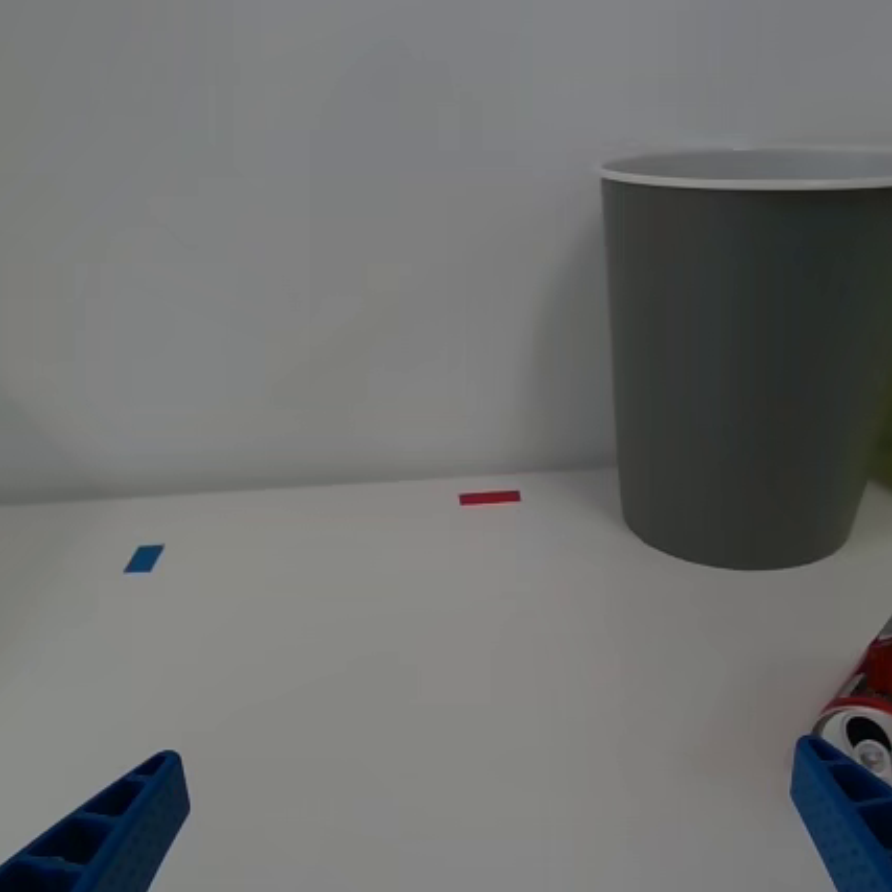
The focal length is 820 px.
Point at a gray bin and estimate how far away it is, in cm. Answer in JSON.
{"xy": [753, 385], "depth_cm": 44.9}
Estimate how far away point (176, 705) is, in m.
0.428
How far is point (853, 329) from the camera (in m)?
0.429
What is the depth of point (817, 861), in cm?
32.3
